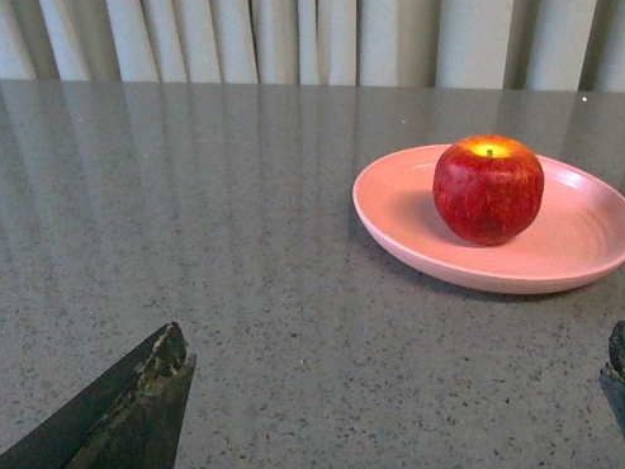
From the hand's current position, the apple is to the right.
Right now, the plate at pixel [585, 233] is 300mm from the gripper tips.
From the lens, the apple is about 308mm away.
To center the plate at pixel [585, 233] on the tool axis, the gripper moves 162mm right and 115mm down.
